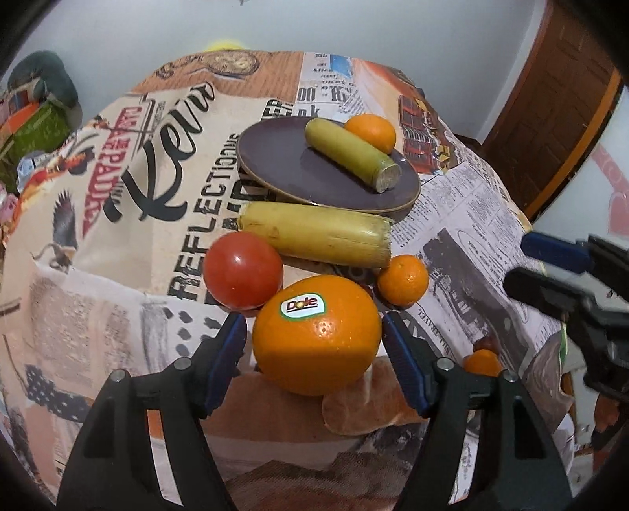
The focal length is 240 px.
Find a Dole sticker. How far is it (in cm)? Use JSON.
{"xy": [304, 306], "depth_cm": 10.2}
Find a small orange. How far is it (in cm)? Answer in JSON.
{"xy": [403, 282], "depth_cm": 15.4}
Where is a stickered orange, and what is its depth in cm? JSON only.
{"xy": [315, 339], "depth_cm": 9.5}
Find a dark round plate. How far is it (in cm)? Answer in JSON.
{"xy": [274, 151], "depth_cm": 23.5}
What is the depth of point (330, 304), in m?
0.10
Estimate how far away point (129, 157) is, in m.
0.20
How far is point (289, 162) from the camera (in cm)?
23.2
